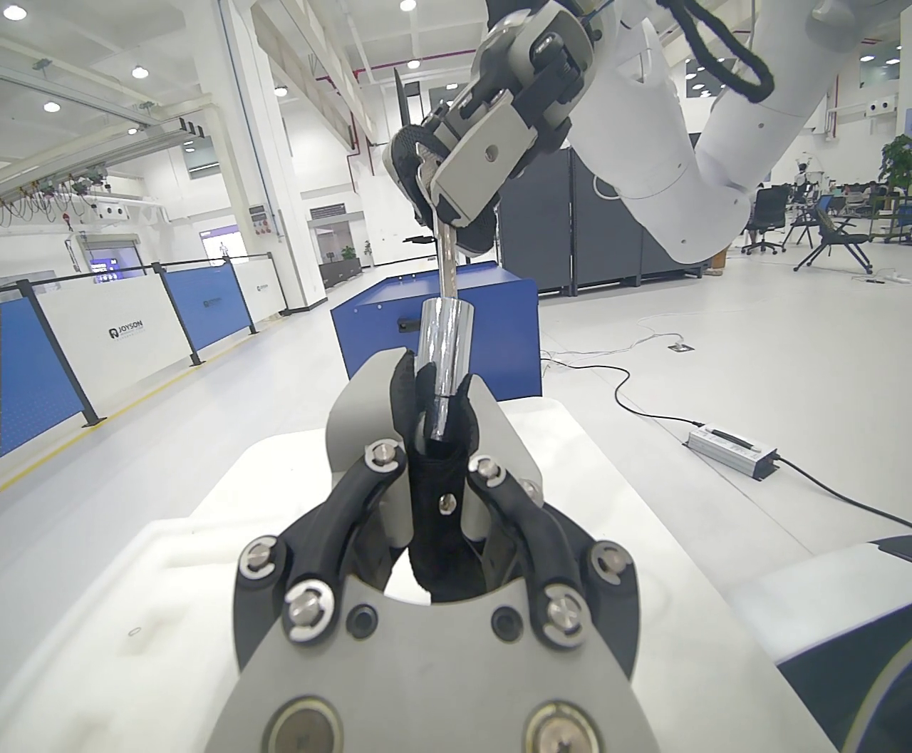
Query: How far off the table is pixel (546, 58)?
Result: ~13.8 inches.
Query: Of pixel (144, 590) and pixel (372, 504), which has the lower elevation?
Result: Pixel (144, 590).
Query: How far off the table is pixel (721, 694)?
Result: ~0.0 inches.
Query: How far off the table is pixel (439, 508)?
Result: ~8.1 inches.
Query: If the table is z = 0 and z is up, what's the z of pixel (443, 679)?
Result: ~8.8 inches.
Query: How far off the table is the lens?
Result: ~11.3 inches.
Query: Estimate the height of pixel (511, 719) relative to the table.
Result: ~8.7 inches.
